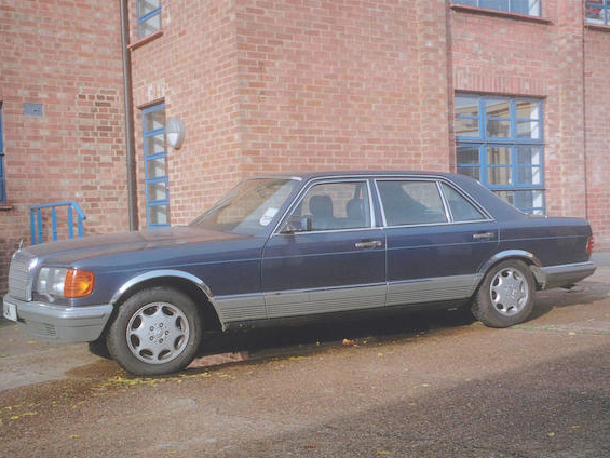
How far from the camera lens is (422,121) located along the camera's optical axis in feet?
35.6

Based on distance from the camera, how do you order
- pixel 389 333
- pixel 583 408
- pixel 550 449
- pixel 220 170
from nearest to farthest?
1. pixel 550 449
2. pixel 583 408
3. pixel 389 333
4. pixel 220 170

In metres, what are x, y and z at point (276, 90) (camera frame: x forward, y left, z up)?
(9.62, 0.37, 1.81)

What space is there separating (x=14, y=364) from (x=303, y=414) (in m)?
3.16

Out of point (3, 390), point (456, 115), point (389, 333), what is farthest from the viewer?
point (456, 115)

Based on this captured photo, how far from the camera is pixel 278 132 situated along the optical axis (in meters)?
9.58

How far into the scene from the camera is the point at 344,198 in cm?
654

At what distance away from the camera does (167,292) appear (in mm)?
5603

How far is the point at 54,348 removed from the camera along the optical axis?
22.9 ft

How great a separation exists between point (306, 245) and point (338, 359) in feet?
3.14

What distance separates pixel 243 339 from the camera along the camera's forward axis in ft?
23.2

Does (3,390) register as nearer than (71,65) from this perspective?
Yes

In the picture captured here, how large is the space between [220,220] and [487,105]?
6.71 meters

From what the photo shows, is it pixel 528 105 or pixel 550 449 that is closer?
pixel 550 449

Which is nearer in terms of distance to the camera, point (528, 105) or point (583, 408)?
point (583, 408)

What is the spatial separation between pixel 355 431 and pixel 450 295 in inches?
117

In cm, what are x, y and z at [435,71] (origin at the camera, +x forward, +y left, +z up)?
(1090, -194, 233)

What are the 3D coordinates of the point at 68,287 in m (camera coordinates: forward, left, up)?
(5.35, 1.70, -0.42)

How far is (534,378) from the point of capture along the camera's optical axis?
198 inches

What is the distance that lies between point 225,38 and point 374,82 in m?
2.25

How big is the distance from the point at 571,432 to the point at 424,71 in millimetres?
7740

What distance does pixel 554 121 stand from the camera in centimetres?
1249

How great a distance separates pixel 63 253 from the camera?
5.64 m
